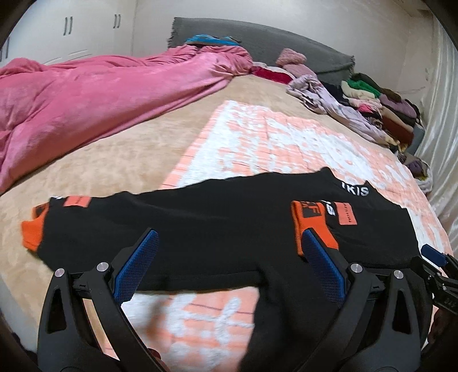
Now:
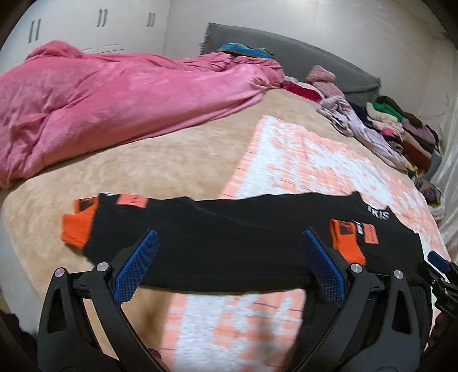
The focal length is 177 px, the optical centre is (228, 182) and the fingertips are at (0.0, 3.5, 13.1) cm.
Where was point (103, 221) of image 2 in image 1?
[51, 224]
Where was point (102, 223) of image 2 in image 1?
[50, 226]
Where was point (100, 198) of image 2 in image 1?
[51, 202]
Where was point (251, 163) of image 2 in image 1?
[200, 149]
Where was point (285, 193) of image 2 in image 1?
[235, 176]
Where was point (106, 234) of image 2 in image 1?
[54, 236]
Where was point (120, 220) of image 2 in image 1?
[65, 222]
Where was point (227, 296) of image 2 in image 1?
[159, 296]
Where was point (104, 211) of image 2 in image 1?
[52, 214]
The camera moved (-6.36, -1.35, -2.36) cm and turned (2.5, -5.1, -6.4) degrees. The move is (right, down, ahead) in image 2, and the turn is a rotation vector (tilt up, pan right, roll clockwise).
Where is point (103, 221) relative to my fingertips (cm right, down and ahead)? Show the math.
In image 1: (51, 224)
Lens distortion: too large to triangulate
Depth by eye ≈ 17.2 cm
Right of the camera ≈ -15.3 cm
Down from the camera ≈ 4.7 cm
Offset = (right, down, depth) − fingertips = (-15.3, 4.7, 17.2) − (0.0, 3.5, 13.1) = (-15.3, 1.2, 4.1) cm
Between the fingers? no
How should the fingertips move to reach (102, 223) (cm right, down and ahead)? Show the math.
In image 1: (50, 226)
Lens distortion: too large to triangulate
Depth by eye ≈ 17.0 cm
Right of the camera ≈ -15.4 cm
Down from the camera ≈ 5.0 cm
Offset = (right, down, depth) − fingertips = (-15.4, 5.0, 17.0) − (0.0, 3.5, 13.1) = (-15.4, 1.5, 3.9) cm
Between the fingers? no
